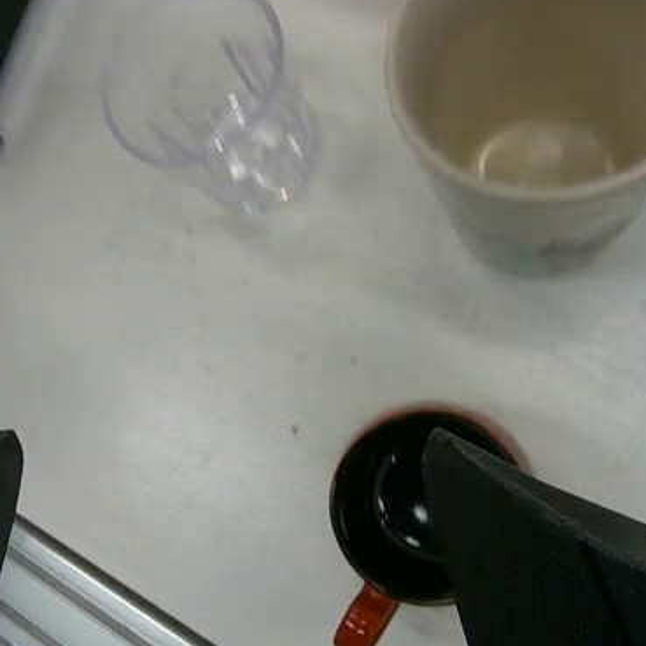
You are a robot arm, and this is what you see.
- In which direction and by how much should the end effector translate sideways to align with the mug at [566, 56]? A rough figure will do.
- 5 in to the right
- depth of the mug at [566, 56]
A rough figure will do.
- 10 in
